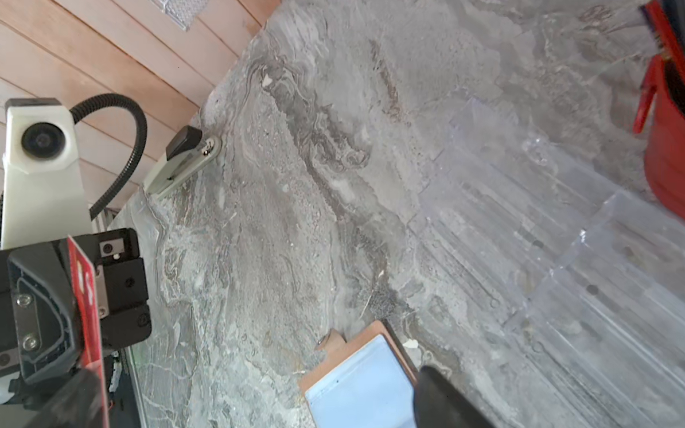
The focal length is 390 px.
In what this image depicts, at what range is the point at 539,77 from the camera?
382mm

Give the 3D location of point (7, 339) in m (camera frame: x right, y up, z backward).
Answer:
(-0.183, -0.066, -0.184)

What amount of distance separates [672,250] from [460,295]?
133mm

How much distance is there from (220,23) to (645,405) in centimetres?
65.4

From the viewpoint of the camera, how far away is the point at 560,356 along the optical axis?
0.323 m

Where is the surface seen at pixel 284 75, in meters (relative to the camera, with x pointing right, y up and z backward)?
(-0.087, 0.190, -0.542)

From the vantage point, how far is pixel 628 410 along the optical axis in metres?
0.303

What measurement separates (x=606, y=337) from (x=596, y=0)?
0.264 m

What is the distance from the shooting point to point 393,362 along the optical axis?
362 millimetres

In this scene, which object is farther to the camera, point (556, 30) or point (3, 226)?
point (556, 30)

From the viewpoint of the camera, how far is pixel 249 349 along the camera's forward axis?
1.440 ft

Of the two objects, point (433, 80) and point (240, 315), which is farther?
point (240, 315)

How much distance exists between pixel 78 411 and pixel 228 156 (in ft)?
1.664

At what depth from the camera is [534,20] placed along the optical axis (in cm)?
39.9

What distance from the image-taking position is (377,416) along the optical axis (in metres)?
0.354

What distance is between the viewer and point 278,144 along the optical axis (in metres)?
0.508

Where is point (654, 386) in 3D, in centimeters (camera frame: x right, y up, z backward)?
(18.5, -9.7, -30.1)

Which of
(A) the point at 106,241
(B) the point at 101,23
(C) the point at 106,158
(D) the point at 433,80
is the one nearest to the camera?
(A) the point at 106,241

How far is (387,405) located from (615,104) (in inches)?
11.40

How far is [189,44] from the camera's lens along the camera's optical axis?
60.4cm

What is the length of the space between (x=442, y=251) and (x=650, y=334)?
13.3cm

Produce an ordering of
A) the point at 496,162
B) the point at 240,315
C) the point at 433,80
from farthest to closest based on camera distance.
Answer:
the point at 240,315 > the point at 433,80 > the point at 496,162

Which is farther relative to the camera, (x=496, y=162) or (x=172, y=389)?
(x=172, y=389)
